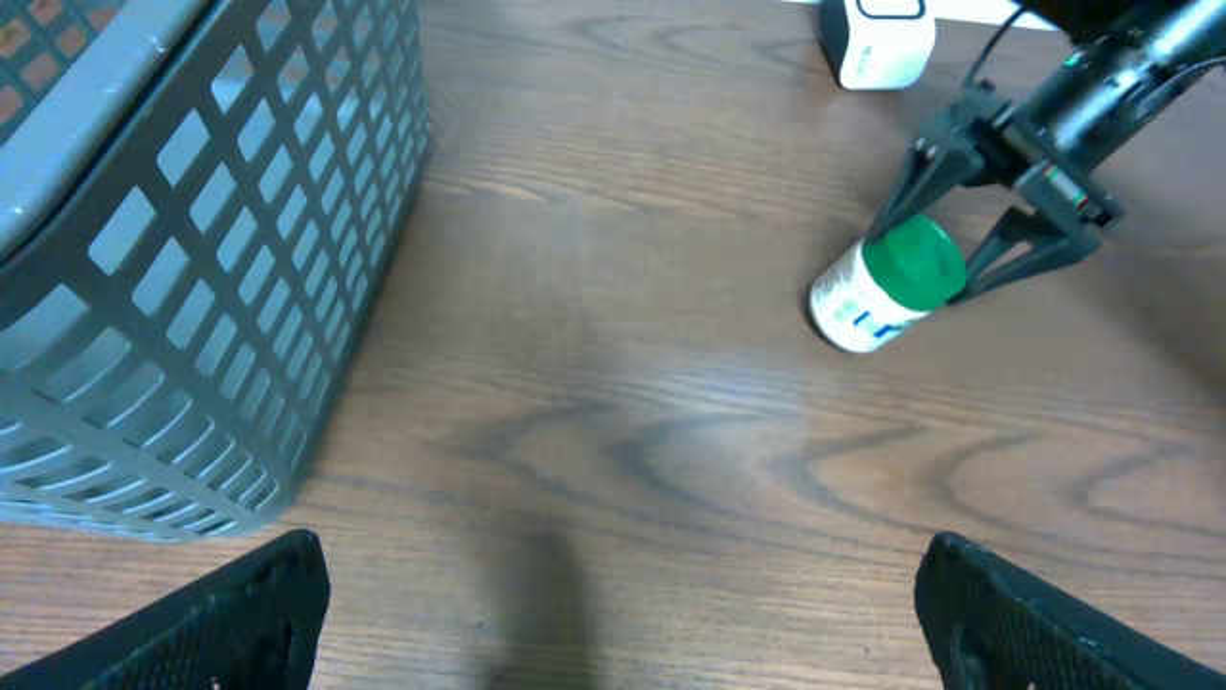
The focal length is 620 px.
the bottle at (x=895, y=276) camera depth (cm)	38.2
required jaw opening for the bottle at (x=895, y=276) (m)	0.063
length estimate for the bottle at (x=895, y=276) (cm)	10.4
